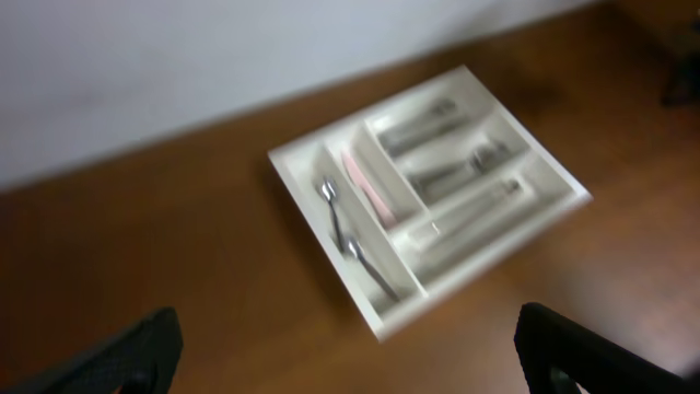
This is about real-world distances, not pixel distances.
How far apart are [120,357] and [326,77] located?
70.7 centimetres

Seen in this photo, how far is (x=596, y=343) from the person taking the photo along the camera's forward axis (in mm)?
69

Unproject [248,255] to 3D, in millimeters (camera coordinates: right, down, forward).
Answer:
(-166, 94, 576)

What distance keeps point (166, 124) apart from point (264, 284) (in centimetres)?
34.6

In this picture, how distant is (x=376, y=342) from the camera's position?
526mm

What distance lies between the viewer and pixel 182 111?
63.7 cm

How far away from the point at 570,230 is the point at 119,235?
0.768m

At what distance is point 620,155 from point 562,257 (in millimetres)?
272

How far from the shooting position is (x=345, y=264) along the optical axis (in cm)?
53.1

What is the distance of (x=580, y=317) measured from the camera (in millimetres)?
553

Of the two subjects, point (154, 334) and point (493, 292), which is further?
point (493, 292)

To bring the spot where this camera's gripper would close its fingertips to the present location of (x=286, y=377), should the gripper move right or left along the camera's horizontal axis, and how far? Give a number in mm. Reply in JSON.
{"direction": "left", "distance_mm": 91}

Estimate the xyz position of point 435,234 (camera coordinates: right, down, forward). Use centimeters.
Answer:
(14.5, 6.3, 60.7)

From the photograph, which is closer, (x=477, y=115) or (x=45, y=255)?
(x=45, y=255)

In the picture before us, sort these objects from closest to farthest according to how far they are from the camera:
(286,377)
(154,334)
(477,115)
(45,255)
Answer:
(154,334), (286,377), (45,255), (477,115)

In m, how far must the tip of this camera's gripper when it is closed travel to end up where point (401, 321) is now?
0.477

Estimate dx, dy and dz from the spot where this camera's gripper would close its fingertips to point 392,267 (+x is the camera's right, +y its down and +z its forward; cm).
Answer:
(6.5, 7.5, 46.0)

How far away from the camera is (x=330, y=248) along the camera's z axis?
1.774 ft

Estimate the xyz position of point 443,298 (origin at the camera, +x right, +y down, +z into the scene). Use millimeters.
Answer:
(145, 158, 558)

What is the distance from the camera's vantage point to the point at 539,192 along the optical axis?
650 millimetres

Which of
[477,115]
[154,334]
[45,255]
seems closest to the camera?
[154,334]

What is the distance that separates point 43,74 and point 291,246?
42.3cm

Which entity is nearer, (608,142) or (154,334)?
(154,334)

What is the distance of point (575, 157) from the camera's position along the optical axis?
27.10 inches

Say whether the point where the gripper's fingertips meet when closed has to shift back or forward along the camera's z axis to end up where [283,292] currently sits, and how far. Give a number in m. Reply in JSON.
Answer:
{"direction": "forward", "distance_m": 0.457}

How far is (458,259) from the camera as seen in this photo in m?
0.576

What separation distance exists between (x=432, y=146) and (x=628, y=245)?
0.379 meters
